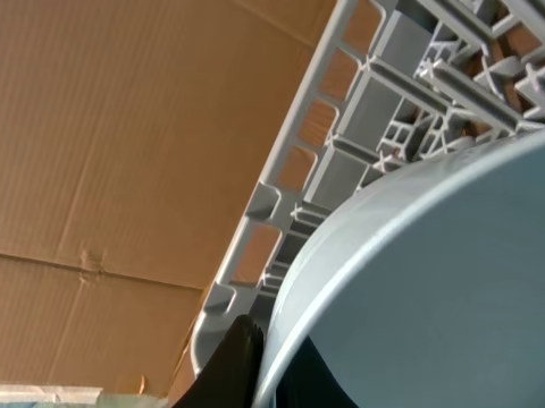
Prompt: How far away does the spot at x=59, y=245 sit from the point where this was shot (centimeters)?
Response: It's about 45.3 cm away.

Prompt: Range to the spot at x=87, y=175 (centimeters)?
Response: It's about 43.4 cm away.

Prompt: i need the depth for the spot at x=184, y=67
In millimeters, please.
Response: Roughly 430 mm from the viewpoint.

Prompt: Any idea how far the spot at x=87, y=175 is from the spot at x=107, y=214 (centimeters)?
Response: Around 5.6 cm, point to point.

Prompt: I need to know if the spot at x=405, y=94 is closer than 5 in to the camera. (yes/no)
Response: no

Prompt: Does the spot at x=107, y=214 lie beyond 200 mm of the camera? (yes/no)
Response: yes

